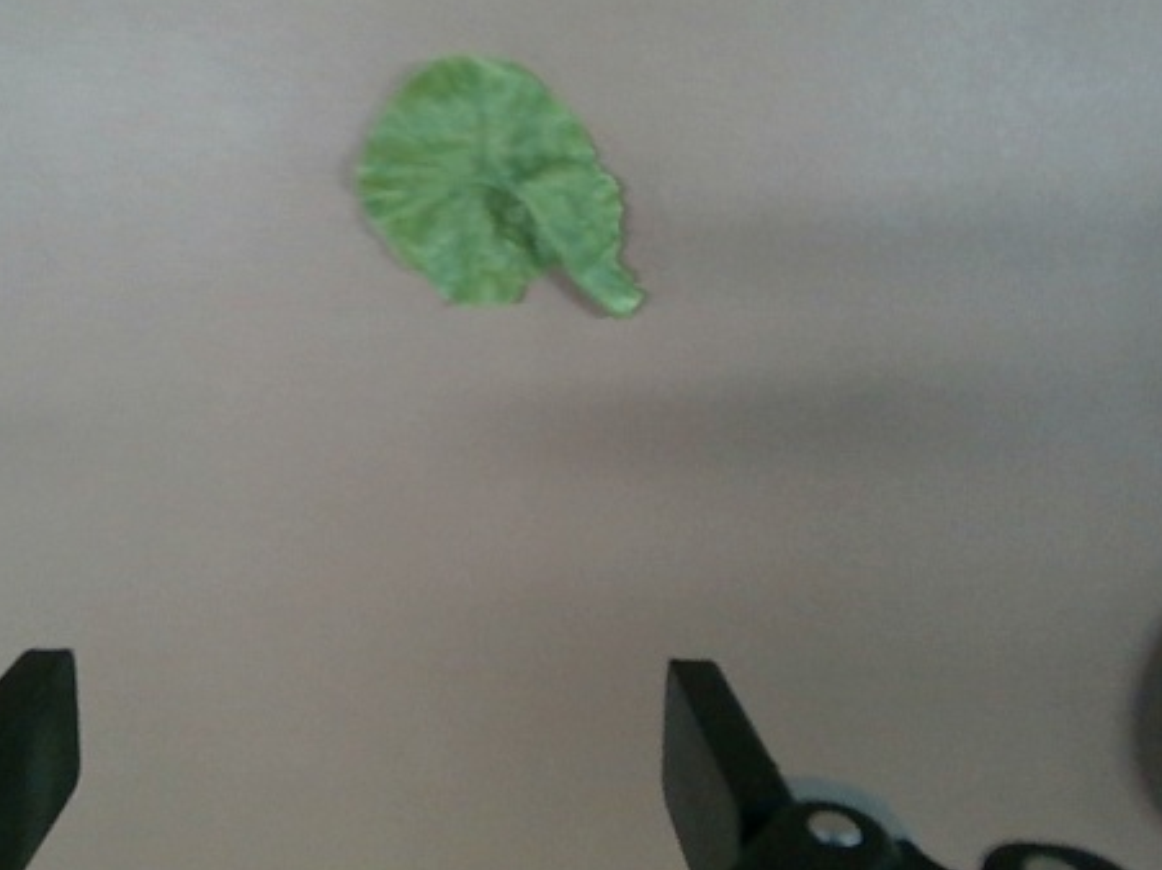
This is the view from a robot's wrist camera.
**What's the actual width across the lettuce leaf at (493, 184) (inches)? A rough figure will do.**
4 in

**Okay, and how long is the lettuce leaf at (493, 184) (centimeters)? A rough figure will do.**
14 cm

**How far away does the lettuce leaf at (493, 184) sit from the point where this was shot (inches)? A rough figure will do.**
18 in

